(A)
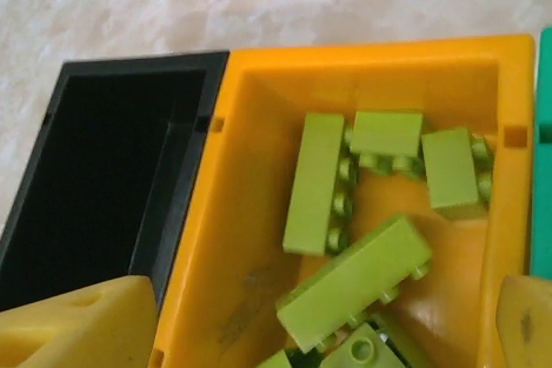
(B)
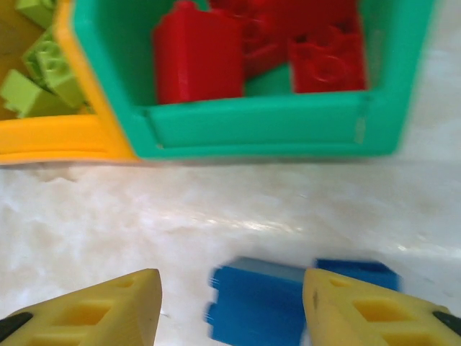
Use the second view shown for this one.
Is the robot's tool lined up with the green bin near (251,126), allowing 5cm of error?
Yes.
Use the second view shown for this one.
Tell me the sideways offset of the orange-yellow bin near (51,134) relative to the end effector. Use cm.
Left 10.0cm.
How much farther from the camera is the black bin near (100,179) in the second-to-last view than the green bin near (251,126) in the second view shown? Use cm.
14.7cm.
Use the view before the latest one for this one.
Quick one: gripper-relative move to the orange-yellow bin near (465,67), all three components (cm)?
Right 4.6cm, up 2.3cm, forward 7.6cm.
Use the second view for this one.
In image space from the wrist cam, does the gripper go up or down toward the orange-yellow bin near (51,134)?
Up.
